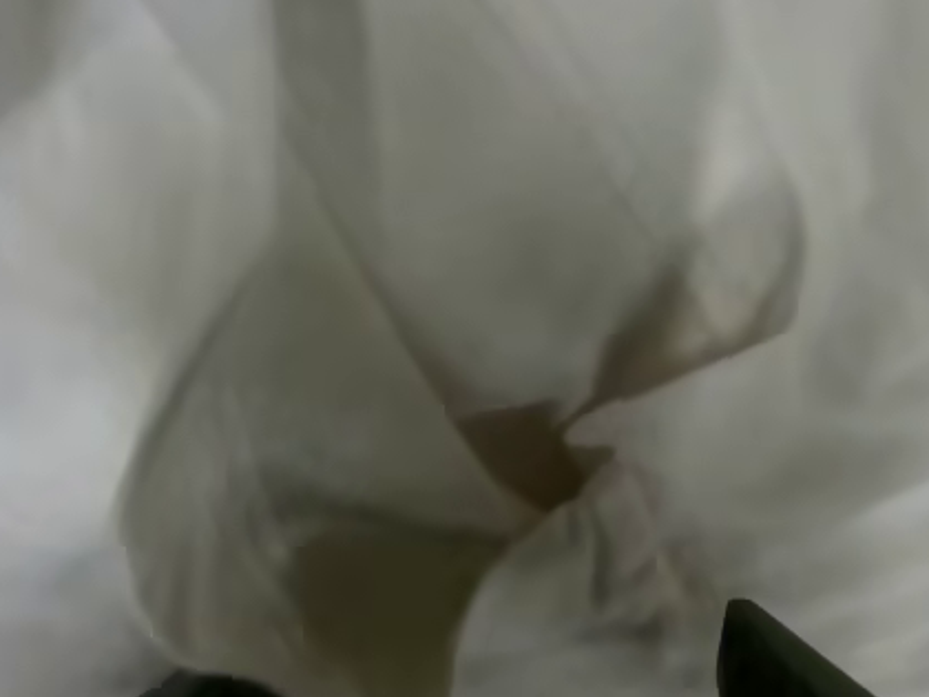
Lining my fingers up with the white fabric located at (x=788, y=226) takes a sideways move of 4.4 centimetres right.
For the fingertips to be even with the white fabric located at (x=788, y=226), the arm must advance 4.2 centimetres.
